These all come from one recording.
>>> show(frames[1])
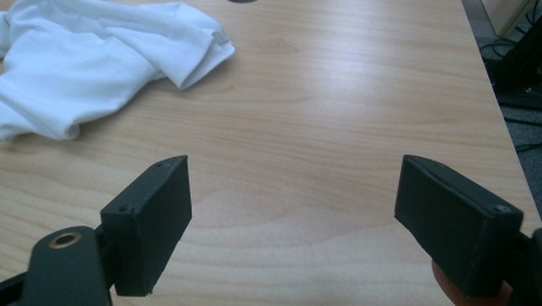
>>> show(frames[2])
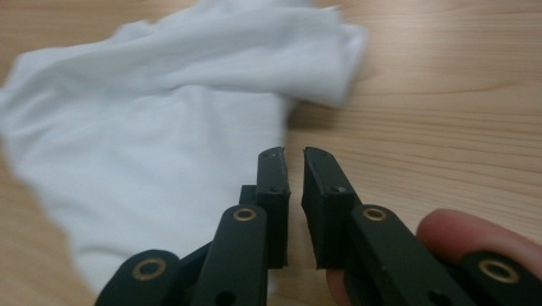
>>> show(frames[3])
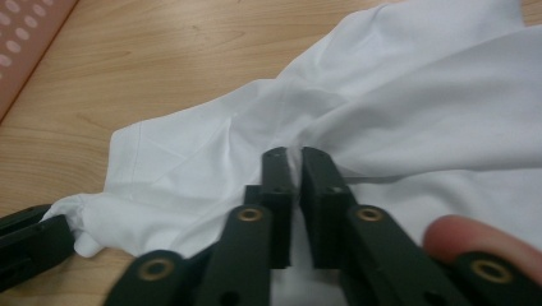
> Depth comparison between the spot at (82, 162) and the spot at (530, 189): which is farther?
the spot at (82, 162)
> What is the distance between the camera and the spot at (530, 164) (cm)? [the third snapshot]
8.4 centimetres
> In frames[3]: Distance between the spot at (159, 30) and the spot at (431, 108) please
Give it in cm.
20.7 centimetres
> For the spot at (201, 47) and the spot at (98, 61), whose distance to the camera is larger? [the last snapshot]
the spot at (98, 61)
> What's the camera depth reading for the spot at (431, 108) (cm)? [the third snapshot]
9.4 centimetres
